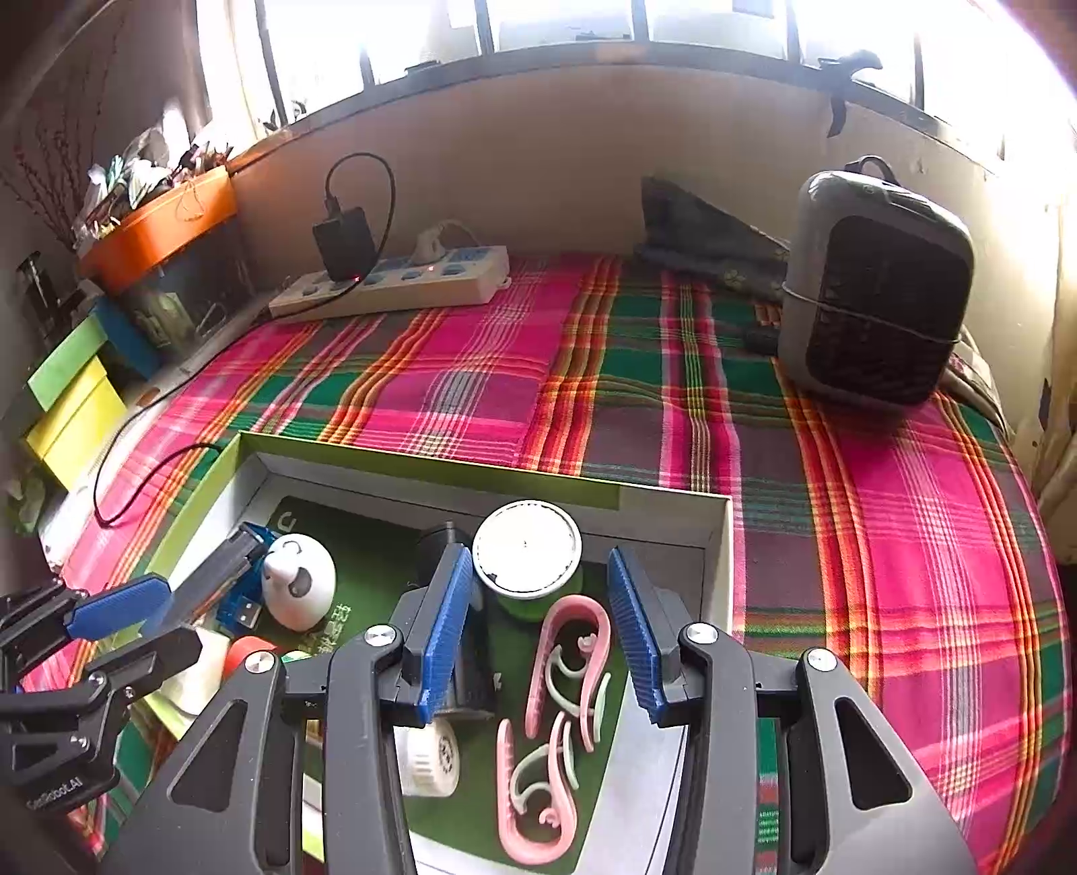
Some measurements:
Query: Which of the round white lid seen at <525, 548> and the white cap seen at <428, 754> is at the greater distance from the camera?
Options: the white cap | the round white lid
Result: the round white lid
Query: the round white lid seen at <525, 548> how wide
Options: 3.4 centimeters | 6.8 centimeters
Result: 3.4 centimeters
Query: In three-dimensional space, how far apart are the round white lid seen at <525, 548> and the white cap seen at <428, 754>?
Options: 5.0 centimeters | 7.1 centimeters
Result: 7.1 centimeters
